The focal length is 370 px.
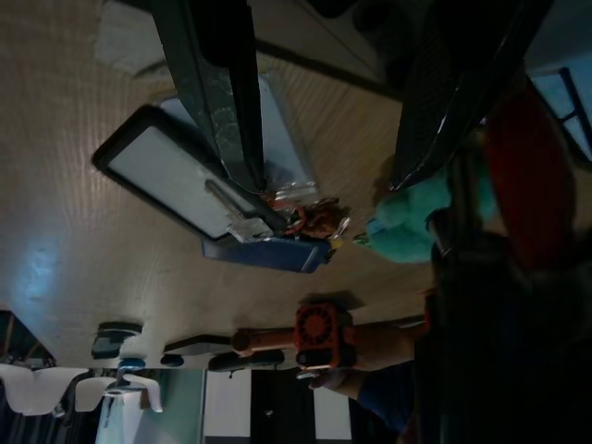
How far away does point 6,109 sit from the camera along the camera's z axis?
0.602ft

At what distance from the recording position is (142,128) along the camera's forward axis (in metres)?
0.191

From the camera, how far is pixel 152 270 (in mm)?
402

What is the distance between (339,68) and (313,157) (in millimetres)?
64

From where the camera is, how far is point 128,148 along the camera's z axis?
0.674 feet

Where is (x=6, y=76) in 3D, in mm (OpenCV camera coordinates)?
(-134, -70, 166)

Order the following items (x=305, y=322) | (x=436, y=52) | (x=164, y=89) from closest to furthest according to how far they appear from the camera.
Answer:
(x=436, y=52) < (x=164, y=89) < (x=305, y=322)

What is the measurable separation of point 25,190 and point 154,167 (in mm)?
110

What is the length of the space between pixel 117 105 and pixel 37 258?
265mm

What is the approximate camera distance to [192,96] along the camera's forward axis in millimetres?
71

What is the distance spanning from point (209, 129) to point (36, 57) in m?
0.136

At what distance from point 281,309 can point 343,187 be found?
1.134 feet

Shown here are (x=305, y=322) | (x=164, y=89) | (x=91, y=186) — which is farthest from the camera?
(x=305, y=322)

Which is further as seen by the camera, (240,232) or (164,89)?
(240,232)

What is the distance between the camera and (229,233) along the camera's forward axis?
0.262 m

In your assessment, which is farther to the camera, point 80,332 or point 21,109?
point 80,332

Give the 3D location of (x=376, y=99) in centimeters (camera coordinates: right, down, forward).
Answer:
(4.0, -6.5, 18.3)

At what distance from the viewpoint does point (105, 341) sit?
2.127ft

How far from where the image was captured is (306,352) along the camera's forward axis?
0.486 metres

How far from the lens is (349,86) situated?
0.575ft

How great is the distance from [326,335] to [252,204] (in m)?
0.314

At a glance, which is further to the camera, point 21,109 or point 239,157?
point 21,109

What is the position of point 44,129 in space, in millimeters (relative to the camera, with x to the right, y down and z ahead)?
(-138, -55, 197)
